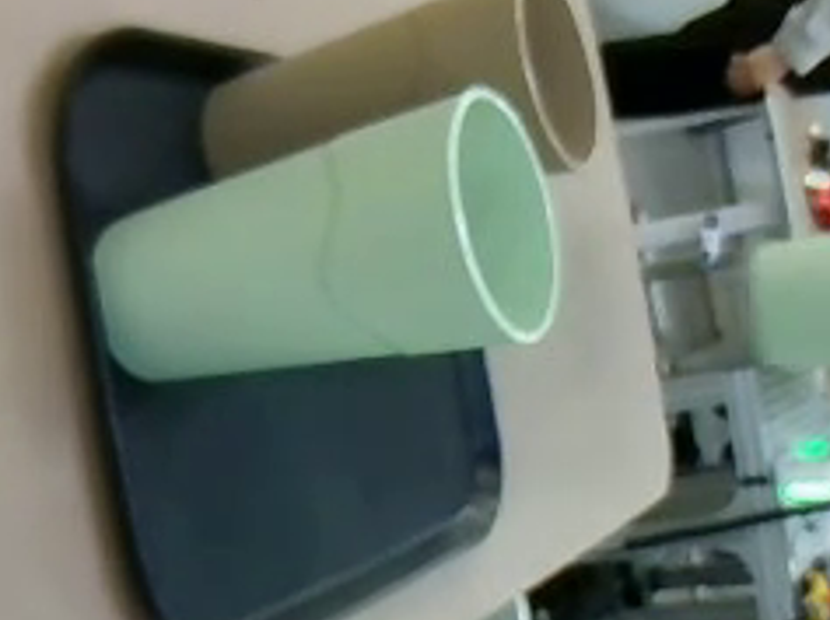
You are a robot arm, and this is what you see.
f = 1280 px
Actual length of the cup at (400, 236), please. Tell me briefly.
It measures roughly 16.8 centimeters.

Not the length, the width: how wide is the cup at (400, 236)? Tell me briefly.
Approximately 7.1 centimeters.

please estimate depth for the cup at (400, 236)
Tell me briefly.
39.2 centimeters, roughly.

